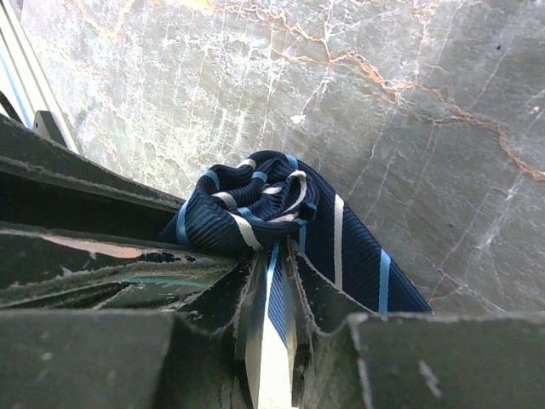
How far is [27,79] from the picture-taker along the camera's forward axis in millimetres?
380

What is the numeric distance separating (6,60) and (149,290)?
0.468 metres

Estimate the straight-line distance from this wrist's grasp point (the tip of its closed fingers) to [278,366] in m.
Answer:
0.058

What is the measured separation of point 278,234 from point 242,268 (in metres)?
0.019

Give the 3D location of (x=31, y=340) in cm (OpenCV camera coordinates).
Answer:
(-2.2, 1.2, 3.3)

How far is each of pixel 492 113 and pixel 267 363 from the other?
0.135m

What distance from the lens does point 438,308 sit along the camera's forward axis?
11.5 centimetres

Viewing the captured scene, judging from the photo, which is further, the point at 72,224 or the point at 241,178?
the point at 241,178

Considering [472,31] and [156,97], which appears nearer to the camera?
[472,31]

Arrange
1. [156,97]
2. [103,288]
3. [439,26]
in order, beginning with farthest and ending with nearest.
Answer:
[156,97] > [439,26] > [103,288]

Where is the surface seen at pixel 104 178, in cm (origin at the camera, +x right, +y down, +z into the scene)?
(-4.4, -0.7, 9.6)

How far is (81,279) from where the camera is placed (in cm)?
7.6

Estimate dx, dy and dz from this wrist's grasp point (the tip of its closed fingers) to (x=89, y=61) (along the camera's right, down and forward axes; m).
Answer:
(-0.138, -0.125, 0.128)

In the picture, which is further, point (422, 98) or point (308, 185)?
point (308, 185)

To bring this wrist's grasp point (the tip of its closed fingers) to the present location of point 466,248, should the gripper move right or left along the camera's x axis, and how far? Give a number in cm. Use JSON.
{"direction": "right", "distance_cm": 5.7}

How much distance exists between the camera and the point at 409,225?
119 mm

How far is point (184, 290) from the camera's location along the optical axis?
0.109m

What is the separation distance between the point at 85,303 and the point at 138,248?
1.8 centimetres

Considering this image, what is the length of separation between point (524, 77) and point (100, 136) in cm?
26.5

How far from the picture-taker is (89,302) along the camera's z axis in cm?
9.0

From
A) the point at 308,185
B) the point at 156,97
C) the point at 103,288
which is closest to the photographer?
the point at 103,288

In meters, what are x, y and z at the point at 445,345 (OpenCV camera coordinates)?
(0.015, 0.012, 0.032)

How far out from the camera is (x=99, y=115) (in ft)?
0.898

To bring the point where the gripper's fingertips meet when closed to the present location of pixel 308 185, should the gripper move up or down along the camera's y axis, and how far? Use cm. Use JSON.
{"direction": "up", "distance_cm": 2.4}

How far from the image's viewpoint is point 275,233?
0.120 meters

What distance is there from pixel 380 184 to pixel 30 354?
0.367 feet

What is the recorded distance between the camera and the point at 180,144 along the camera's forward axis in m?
0.204
